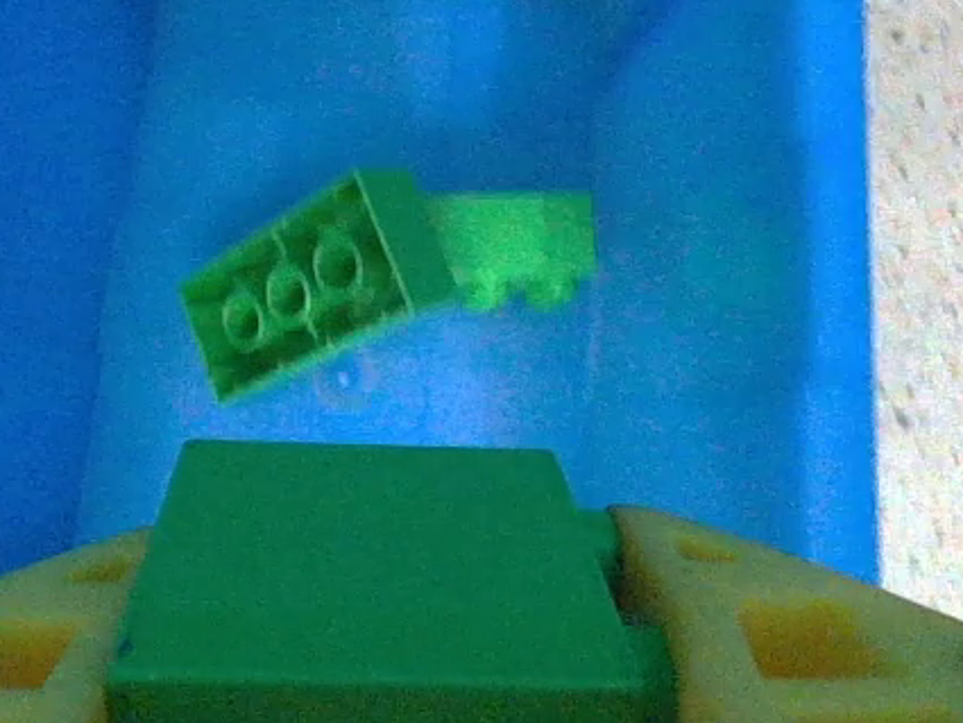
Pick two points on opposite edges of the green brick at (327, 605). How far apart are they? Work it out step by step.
Actual size ≈ 3.8 cm
Endpoints: (128, 605), (615, 605)
Size in pixels = 615 − 128 = 487 px
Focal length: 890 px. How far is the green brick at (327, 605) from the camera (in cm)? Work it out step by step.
Depth = focal length × actual size ÷ size in pixels = 890 × 3.8 ÷ 487 = 6.9 cm
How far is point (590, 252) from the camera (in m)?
0.207
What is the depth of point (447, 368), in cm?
23.0
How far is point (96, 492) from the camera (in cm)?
22.1
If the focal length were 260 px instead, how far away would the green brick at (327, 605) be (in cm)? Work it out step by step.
Depth = focal length × actual size ÷ size in pixels = 260 × 3.8 ÷ 487 = 2.0 cm
